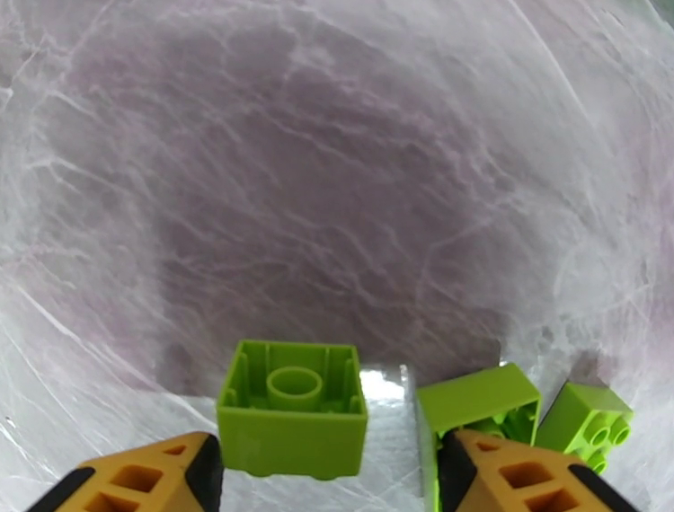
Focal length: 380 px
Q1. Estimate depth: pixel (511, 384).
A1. It's about 9.2 centimeters away.

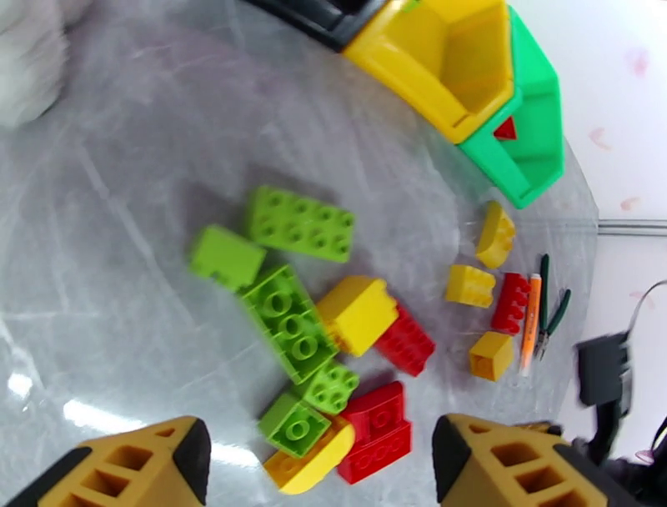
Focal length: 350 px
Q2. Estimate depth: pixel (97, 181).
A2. It's about 15.2 centimeters away.

